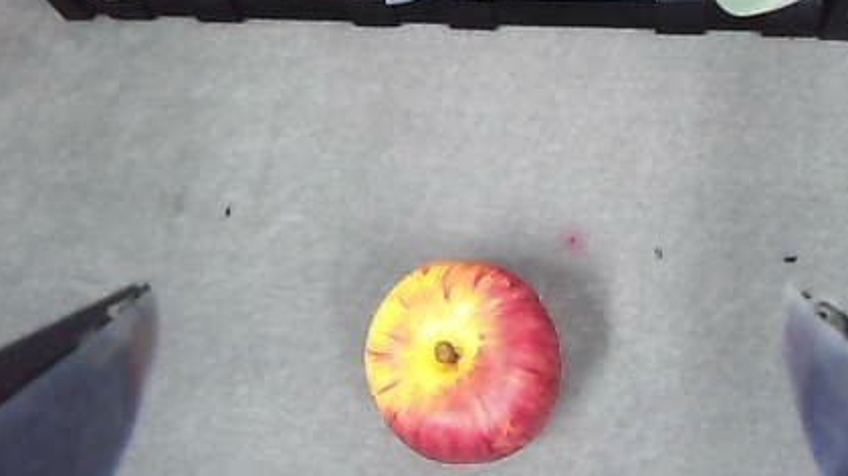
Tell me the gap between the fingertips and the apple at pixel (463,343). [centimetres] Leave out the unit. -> 18.8
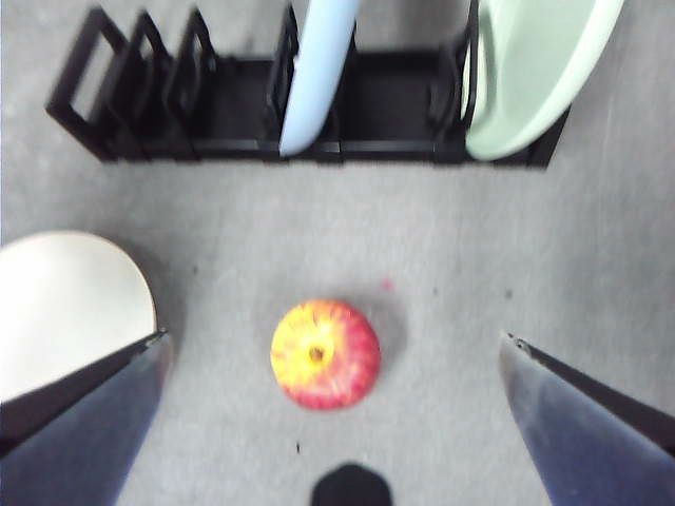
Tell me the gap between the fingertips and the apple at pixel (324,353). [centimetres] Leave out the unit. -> 16.4
